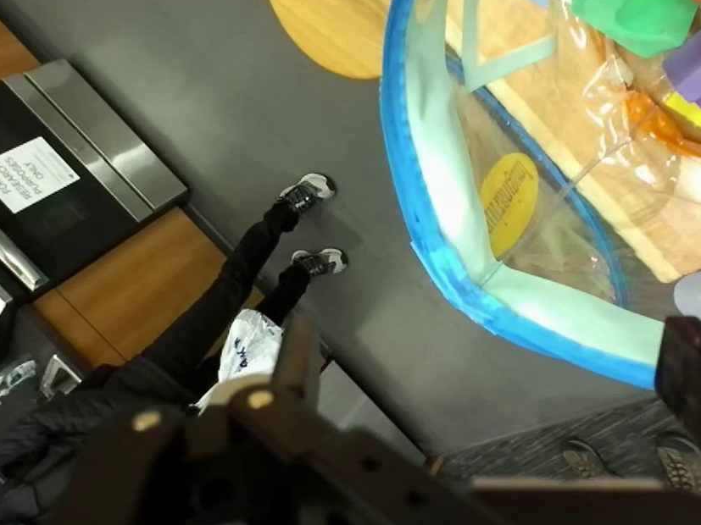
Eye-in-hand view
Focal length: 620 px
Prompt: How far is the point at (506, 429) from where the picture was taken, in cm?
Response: 244.0 centimetres

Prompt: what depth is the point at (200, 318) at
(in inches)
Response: 79.2 inches

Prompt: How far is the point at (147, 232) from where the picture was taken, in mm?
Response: 2527 millimetres

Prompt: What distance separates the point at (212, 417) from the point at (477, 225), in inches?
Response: 11.8 inches

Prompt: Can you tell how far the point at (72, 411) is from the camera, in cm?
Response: 174.4 centimetres

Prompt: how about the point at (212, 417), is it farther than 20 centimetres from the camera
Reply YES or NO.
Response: NO

